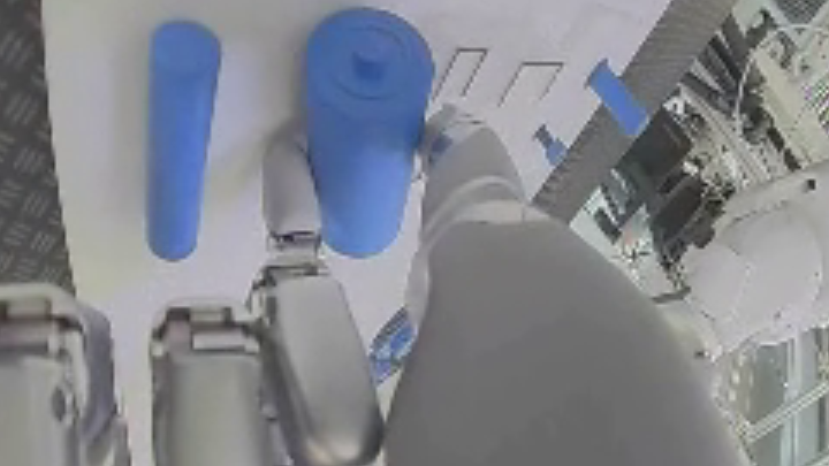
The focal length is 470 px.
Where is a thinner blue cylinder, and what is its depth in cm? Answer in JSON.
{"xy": [181, 136], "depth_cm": 8.8}
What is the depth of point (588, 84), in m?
0.268
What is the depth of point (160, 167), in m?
0.092
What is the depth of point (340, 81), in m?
0.108
